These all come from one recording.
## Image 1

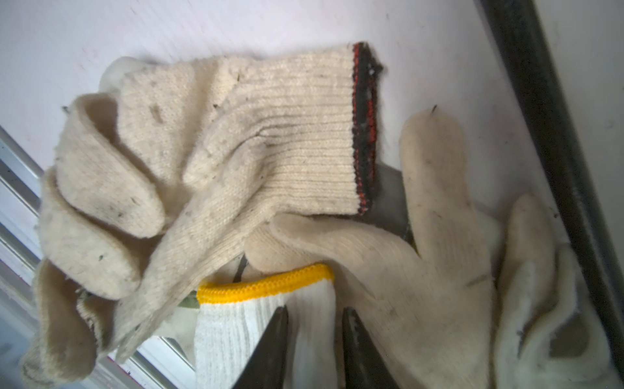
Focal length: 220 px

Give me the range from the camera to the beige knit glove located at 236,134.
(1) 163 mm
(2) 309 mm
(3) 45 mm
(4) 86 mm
4
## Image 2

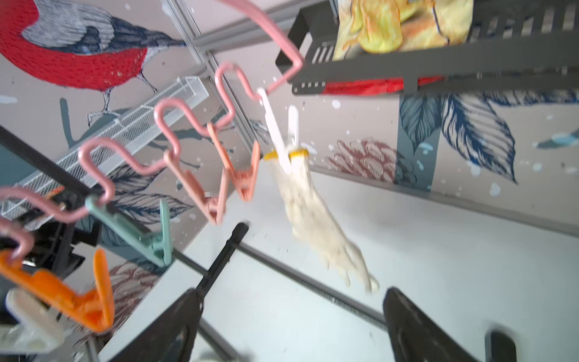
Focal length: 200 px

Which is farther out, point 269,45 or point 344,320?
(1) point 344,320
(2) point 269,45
2
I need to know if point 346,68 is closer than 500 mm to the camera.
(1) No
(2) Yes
2
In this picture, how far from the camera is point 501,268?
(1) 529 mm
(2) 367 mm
2
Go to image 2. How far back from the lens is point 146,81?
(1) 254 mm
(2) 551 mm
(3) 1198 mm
2
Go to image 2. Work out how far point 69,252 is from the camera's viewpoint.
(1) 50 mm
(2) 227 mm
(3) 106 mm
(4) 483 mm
2
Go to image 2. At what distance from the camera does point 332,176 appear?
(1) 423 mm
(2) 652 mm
2
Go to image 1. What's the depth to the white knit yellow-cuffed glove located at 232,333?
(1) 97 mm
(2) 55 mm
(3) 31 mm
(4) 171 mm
1
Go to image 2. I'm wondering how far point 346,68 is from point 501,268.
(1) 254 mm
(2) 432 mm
2
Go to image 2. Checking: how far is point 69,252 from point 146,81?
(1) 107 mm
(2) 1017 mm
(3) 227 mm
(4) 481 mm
4
